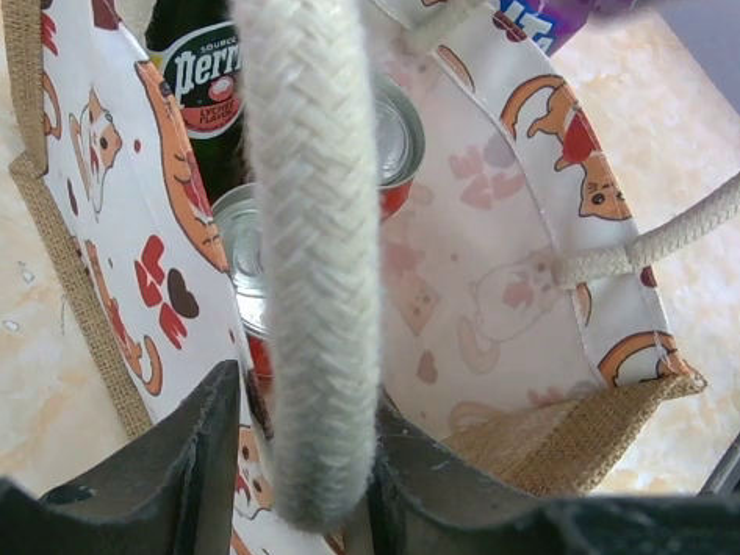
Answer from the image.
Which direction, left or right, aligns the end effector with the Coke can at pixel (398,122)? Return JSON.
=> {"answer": "right"}
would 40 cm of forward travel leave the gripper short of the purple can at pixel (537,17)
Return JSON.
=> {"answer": false}
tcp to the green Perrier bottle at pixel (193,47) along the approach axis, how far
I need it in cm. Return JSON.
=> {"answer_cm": 9.8}
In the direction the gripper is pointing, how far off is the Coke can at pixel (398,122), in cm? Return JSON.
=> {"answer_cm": 11.5}
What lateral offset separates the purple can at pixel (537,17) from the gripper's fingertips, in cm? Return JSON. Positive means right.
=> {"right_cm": 12.6}
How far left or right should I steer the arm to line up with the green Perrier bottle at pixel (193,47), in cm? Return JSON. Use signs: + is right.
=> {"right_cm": -3.0}
